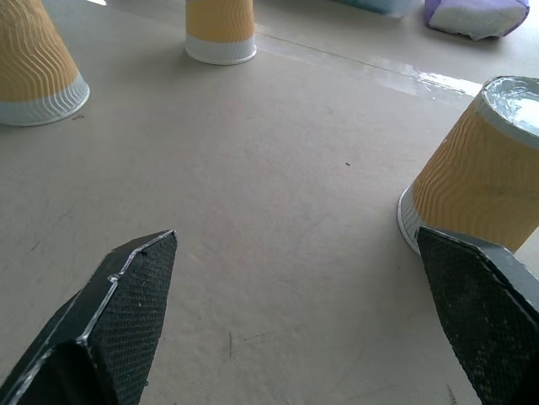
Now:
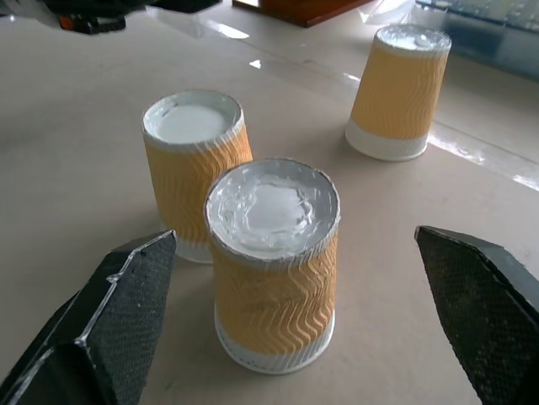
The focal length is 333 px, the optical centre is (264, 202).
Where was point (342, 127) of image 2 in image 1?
[182, 45]
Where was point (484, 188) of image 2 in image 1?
[303, 75]
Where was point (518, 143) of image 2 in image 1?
[328, 44]
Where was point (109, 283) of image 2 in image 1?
on the gripper
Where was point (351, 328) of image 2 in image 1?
[202, 180]
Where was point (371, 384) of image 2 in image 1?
[220, 210]
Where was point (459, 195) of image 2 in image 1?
[284, 82]
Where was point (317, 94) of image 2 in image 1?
[158, 22]
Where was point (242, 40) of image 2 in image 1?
out of view
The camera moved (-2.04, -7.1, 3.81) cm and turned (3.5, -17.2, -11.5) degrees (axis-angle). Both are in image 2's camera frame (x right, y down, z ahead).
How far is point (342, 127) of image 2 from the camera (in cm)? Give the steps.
In image 1: (182, 45)
Lens distortion: small
With the camera's turn undone = (182, 45) rotated by (-3.5, 17.2, 11.5) degrees = (313, 68)
Disparity in y = 68 − 127 = -59 px
Pixels from centre = 68 − 202 = -134 px
Depth = (focal length × move down − pixels from centre × move ahead) / disparity = (333 × (-7.1) − (-134) × 3.81) / (-59) = (-2364.3 − (-510.54)) / (-59) = -1853.76 / (-59) = 31.4 cm
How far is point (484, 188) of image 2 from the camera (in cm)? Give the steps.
In image 1: (303, 75)
Lens distortion: small
With the camera's turn undone = (303, 75) rotated by (-3.5, 17.2, 11.5) degrees = (434, 108)
Disparity in y = 108 − 188 = -80 px
Pixels from centre = 108 − 202 = -94 px
Depth = (focal length × move down − pixels from centre × move ahead) / disparity = (333 × (-7.1) − (-94) × 3.81) / (-80) = (-2364.3 − (-358.14)) / (-80) = -2006.16 / (-80) = 25.1 cm
